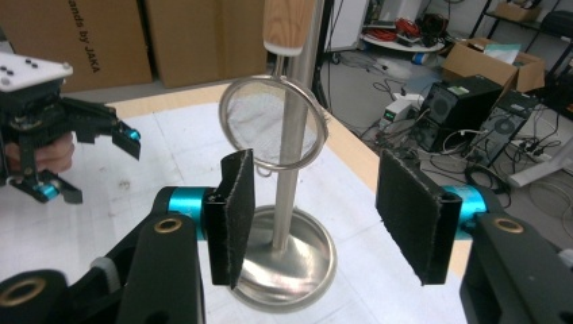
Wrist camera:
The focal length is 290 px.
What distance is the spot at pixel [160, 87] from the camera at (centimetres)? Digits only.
194.7
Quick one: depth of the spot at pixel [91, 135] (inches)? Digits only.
13.4
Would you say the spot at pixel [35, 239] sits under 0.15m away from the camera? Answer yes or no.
No
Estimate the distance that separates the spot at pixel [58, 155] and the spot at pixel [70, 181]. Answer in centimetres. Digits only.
10.6
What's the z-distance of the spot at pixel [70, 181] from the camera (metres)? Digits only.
0.421
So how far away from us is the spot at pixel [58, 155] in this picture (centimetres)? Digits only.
33.4
